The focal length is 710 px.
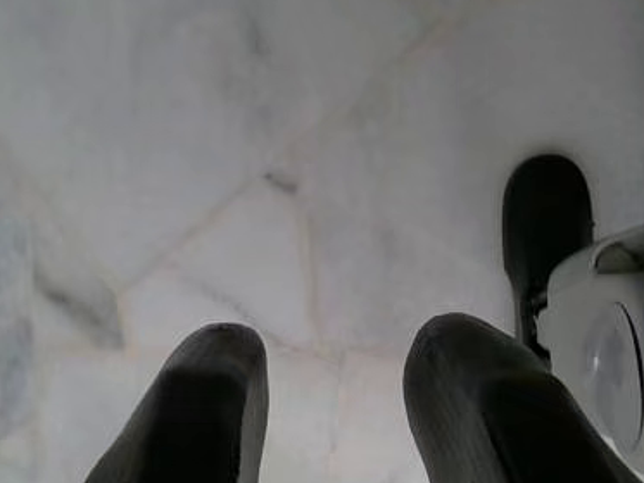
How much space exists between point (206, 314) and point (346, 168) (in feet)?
0.640

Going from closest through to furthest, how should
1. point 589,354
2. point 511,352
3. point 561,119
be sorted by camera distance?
1. point 511,352
2. point 589,354
3. point 561,119

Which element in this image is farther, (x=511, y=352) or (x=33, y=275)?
(x=33, y=275)

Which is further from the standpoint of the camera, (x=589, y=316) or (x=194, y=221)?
(x=194, y=221)

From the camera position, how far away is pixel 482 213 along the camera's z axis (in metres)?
0.635

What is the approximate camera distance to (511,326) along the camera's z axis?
2.084 feet

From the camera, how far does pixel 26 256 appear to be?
70.8cm

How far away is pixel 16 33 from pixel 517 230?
0.507 meters

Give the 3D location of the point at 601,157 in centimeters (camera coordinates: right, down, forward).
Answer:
(24.0, -7.1, 62.4)

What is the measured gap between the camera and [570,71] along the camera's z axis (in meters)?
0.625

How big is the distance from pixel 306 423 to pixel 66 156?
1.156 feet

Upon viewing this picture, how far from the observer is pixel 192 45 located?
66.0 cm

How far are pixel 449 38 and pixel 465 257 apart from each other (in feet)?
0.630

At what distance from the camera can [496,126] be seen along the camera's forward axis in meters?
0.633

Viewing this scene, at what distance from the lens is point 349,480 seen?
67.4 cm

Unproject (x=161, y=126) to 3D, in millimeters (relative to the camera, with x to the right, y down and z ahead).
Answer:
(-152, -108, 671)

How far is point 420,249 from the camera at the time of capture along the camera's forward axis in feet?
2.114

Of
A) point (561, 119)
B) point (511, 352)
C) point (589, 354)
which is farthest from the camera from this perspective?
point (561, 119)

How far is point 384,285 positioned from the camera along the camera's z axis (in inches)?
25.68

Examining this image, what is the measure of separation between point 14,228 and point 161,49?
23.6 cm

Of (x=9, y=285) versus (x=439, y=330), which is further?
(x=9, y=285)

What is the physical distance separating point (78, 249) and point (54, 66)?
0.178m

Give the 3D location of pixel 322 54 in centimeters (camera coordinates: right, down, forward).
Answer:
(-0.1, -16.6, 64.4)
